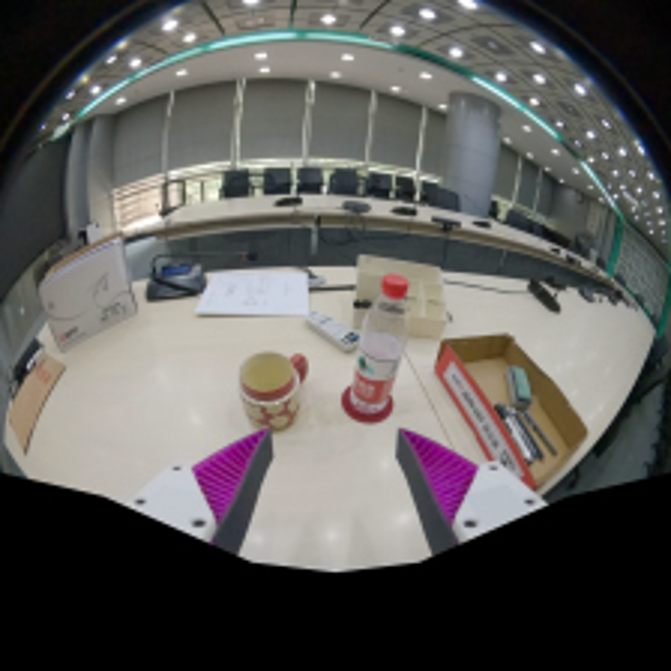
Which horizontal direction does the small cup take toward the cardboard box near (486, 360) in this image, right or left?
=> Right.
As the image shows it, is the cardboard box near (486, 360) left or right of the red coaster near (345, 402)?
=> Right.
Thinking about the cardboard box near (486, 360), would the small cup need to go farther away from the camera or closer to the camera to end up in the same spot?
=> Farther.
Does the small cup measure wider than 5.1 in? (yes/no)
=> No.
